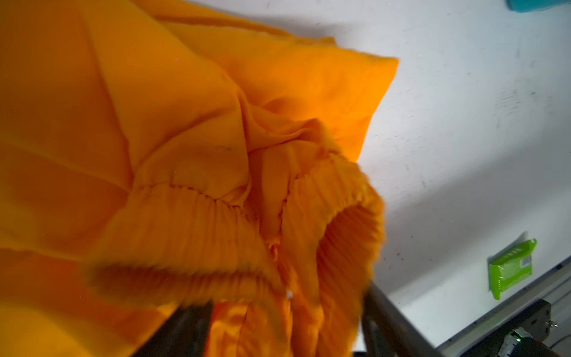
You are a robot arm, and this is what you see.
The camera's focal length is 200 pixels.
For alignment with the green packet, is a rightward move of the end effector required?
yes
How far ahead of the fingertips, along the approach axis, is the green packet, in cm?
approx. 12.7 cm
